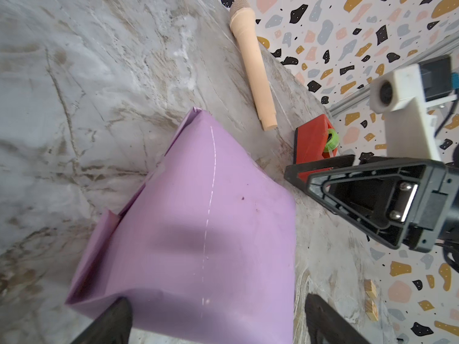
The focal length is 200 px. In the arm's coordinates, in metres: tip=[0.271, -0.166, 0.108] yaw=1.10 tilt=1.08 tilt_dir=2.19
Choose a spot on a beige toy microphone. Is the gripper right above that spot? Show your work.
Beige toy microphone: pixel (242, 24)
Where the gripper would land: (202, 311)
Error right in the picture ≈ 0.107 m
Error up in the picture ≈ 0.423 m
Picture right, in the arm's axes = (cos(yaw), sin(yaw)) = (cos(1.10), sin(1.10)) = (0.454, 0.891)
Picture up, in the arm's axes = (-sin(yaw), cos(yaw)) = (-0.891, 0.454)
Move = error right × picture right + error up × picture up = 0.107 × (0.454, 0.891) + 0.423 × (-0.891, 0.454) = (-0.328, 0.287) m
Target = tip + move = (0.271, -0.166) + (-0.328, 0.287) = (-0.057, 0.121) m
Distance to move = √((-0.328)² + 0.287²) = 0.436 m
Lined up (within 0.02 m)? 0.436 ≥ 0.02, so no
